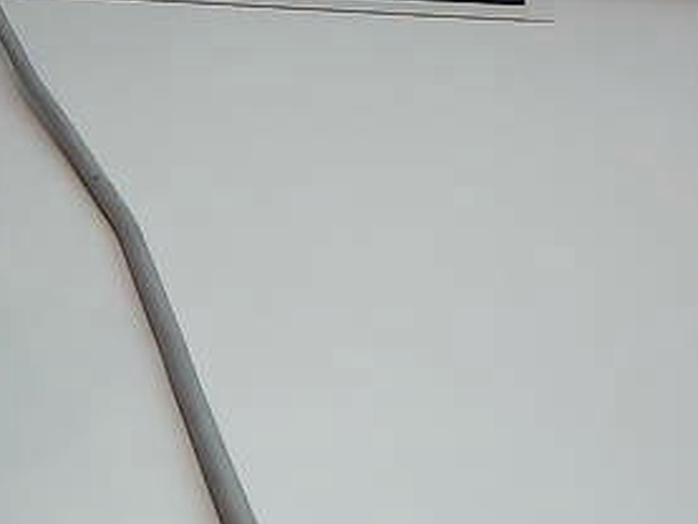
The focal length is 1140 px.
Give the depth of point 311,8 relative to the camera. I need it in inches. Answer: 21.2 inches
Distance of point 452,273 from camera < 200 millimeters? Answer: No
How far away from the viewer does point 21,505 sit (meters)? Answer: 0.270 meters
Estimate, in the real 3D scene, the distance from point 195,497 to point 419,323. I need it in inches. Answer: 3.7 inches
